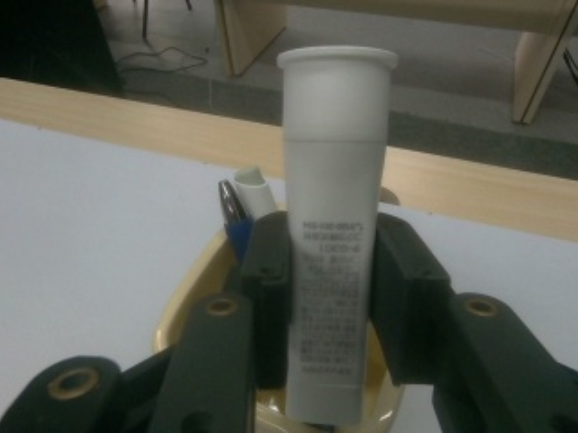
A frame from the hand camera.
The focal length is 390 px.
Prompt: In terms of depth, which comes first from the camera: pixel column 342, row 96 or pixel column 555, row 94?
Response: pixel column 342, row 96

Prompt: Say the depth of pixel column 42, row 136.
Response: 0.40 metres

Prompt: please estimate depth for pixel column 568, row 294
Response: 0.26 metres

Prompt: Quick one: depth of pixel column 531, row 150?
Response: 1.36 metres

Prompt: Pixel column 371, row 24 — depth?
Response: 2.03 metres

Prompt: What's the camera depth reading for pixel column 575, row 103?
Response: 1.53 metres

